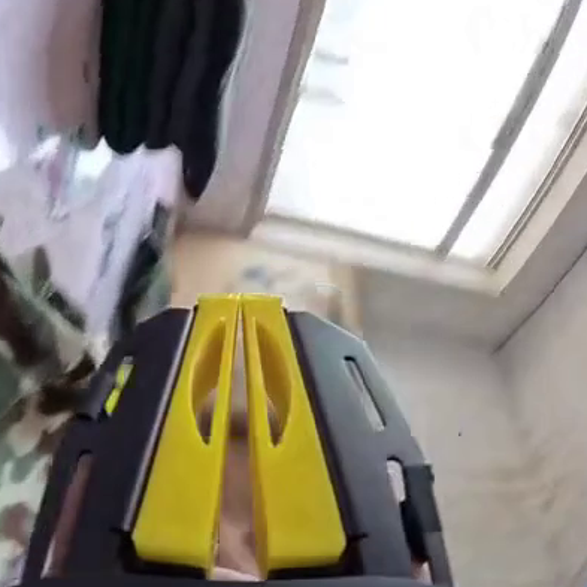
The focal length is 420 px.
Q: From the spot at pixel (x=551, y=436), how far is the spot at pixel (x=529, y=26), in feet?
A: approx. 8.9 feet
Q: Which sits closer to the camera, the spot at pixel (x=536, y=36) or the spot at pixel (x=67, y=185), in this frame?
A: the spot at pixel (x=67, y=185)
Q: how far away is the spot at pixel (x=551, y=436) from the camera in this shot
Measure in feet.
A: approx. 9.1 feet
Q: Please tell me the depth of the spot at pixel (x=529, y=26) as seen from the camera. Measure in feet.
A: approx. 6.2 feet
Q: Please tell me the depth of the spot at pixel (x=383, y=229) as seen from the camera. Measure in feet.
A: approx. 9.3 feet
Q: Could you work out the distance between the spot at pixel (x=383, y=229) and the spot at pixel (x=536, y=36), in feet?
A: approx. 5.1 feet
